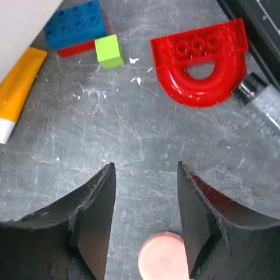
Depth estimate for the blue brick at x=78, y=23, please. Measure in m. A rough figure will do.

Approximately 0.26 metres.

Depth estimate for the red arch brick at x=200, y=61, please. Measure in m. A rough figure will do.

Approximately 0.26 metres.

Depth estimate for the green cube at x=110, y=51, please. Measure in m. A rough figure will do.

Approximately 0.27 metres.

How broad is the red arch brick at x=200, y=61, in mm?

Approximately 92 millimetres.

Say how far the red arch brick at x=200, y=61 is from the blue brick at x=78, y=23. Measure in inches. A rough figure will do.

Approximately 5 inches.

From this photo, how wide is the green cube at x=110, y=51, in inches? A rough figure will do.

Approximately 1 inch.

